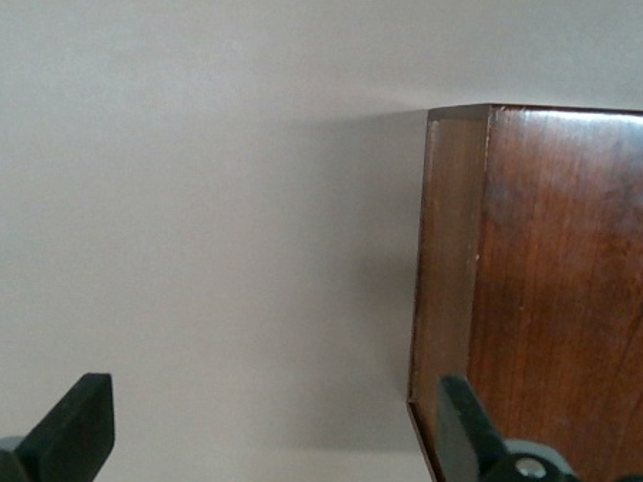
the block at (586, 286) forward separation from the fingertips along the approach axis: 0.250m
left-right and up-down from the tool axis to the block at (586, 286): right 0.220m / down 0.028m
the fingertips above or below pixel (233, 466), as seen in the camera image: above
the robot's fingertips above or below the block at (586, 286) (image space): below
